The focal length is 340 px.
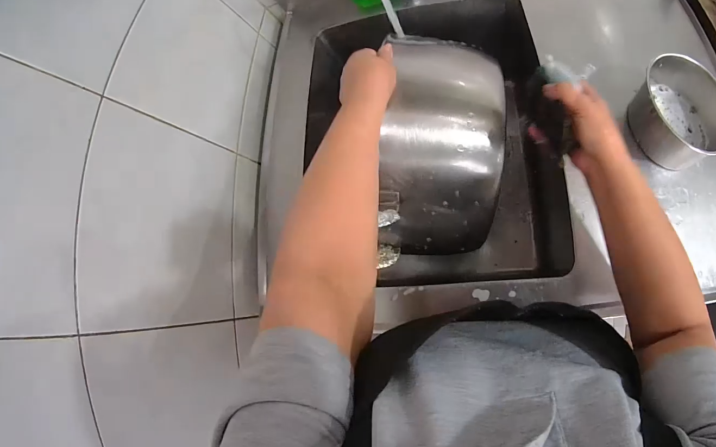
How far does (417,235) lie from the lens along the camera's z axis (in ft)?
1.575

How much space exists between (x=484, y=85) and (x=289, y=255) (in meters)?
0.339

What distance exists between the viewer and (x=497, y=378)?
18.8 centimetres

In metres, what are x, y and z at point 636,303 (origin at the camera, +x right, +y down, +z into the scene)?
(0.269, 0.075, 0.237)

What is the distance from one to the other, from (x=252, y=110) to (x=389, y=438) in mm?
646

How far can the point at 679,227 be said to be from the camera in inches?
12.31

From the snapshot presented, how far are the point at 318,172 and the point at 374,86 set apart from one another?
0.125m

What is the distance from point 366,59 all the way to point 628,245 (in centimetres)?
35.9

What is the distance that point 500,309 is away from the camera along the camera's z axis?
0.635 feet

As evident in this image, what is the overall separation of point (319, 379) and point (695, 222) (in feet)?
1.739

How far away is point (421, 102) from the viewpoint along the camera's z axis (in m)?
0.412

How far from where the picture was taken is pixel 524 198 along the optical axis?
677 millimetres

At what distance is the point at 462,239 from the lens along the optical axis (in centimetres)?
47.8

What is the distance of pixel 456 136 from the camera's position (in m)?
0.401

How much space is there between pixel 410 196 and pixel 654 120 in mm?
391

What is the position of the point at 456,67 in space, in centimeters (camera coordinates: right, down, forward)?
(13.0, -22.4, 42.3)

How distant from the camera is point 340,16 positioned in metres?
0.603

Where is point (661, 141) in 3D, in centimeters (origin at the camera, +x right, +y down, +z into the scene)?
(43.1, -13.5, 32.7)
